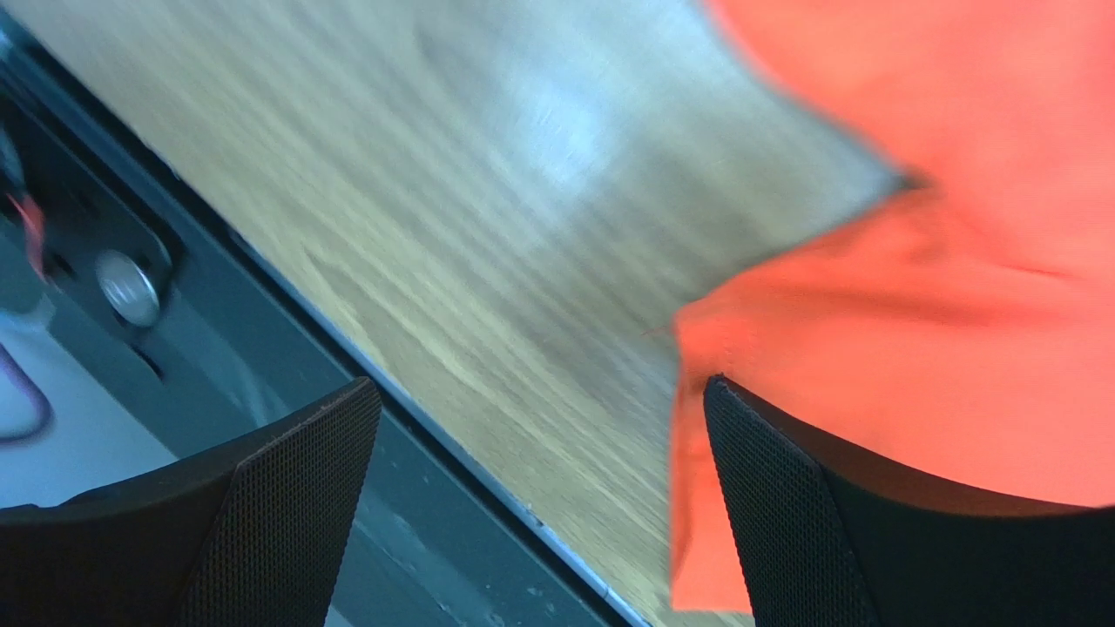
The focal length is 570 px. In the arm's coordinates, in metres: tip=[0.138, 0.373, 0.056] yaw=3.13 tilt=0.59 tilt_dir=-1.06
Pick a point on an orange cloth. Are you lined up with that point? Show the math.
Orange cloth: pixel (942, 262)
Going straight down, the gripper lands at: (589, 330)
Gap right in the picture ≈ 0.098 m
Gap up in the picture ≈ 0.031 m
Picture right, in the arm's axes = (cos(yaw), sin(yaw)) = (cos(3.13), sin(3.13)) = (-1.000, 0.012)
Picture up, in the arm's axes = (-sin(yaw), cos(yaw)) = (-0.012, -1.000)
Move = gap right * picture right + gap up * picture up = 0.098 * (-1.000, 0.012) + 0.031 * (-0.012, -1.000) = (-0.098, -0.030) m
Goal = tip + move = (0.138, 0.373) + (-0.098, -0.030) = (0.040, 0.343) m
Distance to move = sqrt((-0.098)^2 + (-0.030)^2) = 0.102 m
Lined up (within 0.02 m)? 0.102 >= 0.02, so no
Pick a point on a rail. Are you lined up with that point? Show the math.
Rail: pixel (261, 320)
Going straight down, the gripper lands at: (589, 330)
Gap right in the picture ≈ -0.144 m
Gap up in the picture ≈ -0.013 m
Picture right, in the arm's axes = (cos(yaw), sin(yaw)) = (cos(3.13), sin(3.13)) = (-1.000, 0.012)
Picture up, in the arm's axes = (-sin(yaw), cos(yaw)) = (-0.012, -1.000)
Move = gap right * picture right + gap up * picture up = -0.144 * (-1.000, 0.012) + (-0.013) * (-0.012, -1.000) = (0.144, 0.011) m
Goal = tip + move = (0.138, 0.373) + (0.144, 0.011) = (0.282, 0.384) m
Distance to move = sqrt(0.144^2 + 0.011^2) = 0.144 m
Lined up (within 0.02 m)? 0.144 >= 0.02, so no
